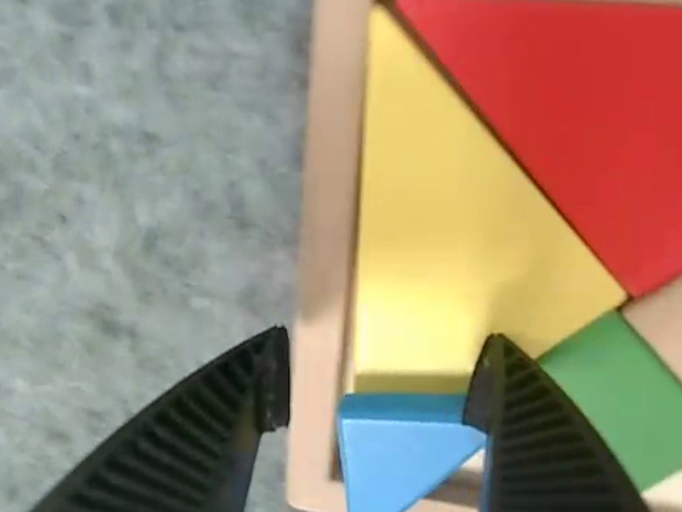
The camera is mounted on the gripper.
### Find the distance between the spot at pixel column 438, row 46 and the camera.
4.3 inches

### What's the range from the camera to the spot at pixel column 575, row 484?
3.5 inches

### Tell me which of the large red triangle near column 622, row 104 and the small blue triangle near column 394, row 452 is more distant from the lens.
The small blue triangle

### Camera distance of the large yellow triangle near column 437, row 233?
4.8 inches

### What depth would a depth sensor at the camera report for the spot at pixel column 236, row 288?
5.6 inches

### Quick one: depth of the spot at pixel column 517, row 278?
4.7 inches

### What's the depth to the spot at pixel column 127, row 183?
5.5 inches

